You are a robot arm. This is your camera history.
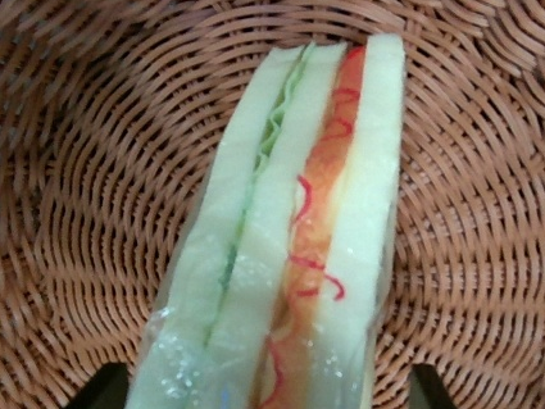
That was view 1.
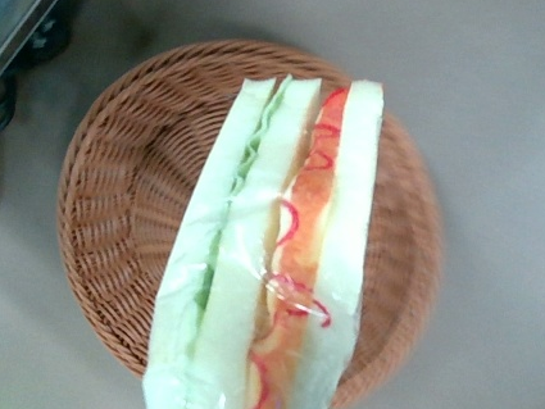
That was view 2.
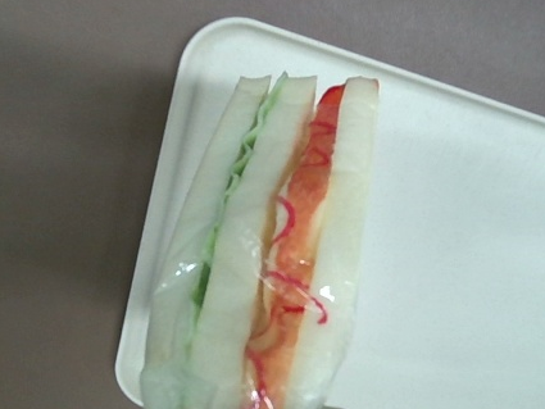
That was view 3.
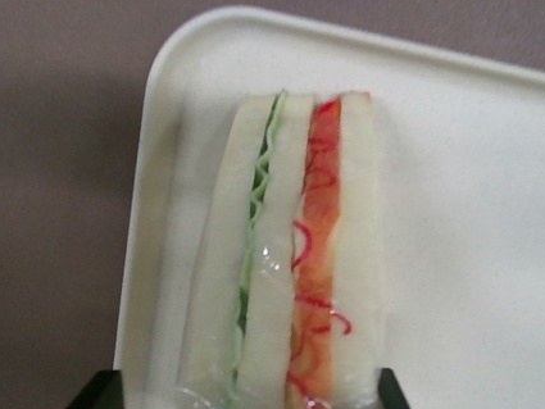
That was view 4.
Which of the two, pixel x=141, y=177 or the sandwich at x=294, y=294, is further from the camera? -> pixel x=141, y=177
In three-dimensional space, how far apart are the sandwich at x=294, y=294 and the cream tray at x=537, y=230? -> approximately 0.111 metres
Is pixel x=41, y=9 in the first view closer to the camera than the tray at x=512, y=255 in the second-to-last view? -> yes
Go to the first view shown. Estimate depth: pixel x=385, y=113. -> approximately 0.142 metres
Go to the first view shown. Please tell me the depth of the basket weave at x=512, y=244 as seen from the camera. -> approximately 0.180 metres
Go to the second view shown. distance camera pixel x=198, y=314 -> approximately 0.115 metres
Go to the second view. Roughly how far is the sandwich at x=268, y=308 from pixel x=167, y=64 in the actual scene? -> approximately 0.281 metres
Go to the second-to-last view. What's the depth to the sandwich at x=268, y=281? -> approximately 0.115 metres
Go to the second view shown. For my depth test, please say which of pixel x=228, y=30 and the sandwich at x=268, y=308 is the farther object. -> pixel x=228, y=30
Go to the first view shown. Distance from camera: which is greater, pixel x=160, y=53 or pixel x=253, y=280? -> pixel x=160, y=53
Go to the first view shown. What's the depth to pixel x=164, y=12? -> approximately 0.187 metres
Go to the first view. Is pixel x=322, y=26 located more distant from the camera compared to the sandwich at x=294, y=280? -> yes
